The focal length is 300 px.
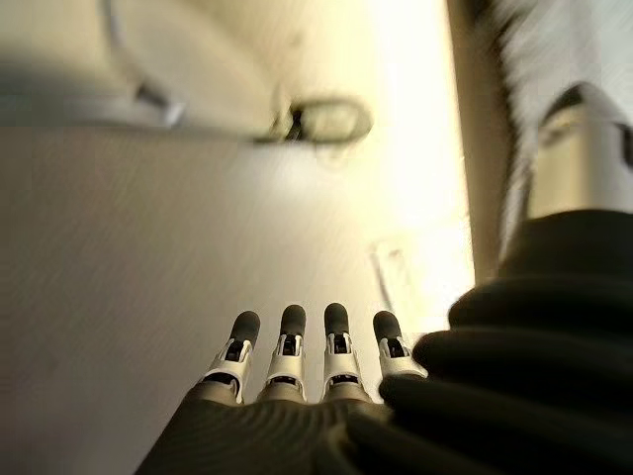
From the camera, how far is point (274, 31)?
0.383 metres

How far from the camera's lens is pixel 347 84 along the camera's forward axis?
39.5 cm

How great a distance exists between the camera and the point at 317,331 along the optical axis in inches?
20.38

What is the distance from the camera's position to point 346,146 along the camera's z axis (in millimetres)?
421

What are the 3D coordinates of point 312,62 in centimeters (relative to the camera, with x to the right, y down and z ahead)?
(0.2, -22.1, 39.1)

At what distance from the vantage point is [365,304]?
19.61 inches

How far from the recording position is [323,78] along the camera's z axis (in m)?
0.396

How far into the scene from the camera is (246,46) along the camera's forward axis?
15.24 inches

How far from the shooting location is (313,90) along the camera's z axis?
0.403 metres

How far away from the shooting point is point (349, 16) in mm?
373

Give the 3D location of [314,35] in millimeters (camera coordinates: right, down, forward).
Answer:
(4, -249, 381)
